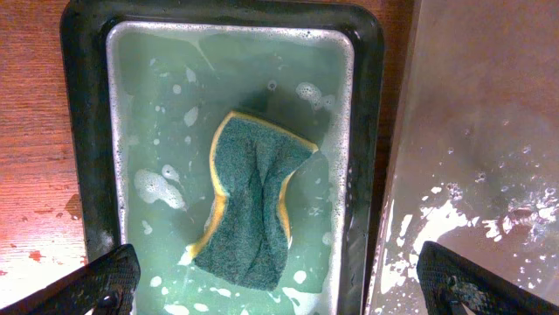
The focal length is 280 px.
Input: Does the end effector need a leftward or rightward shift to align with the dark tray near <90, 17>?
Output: Left
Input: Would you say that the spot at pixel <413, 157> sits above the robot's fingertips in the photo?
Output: Yes
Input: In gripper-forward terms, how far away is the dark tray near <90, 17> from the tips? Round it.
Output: Approximately 0.12 m
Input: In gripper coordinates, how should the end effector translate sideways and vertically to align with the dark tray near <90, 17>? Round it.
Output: Left by 0.11 m; up by 0.07 m
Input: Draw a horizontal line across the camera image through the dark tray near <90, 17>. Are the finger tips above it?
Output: No
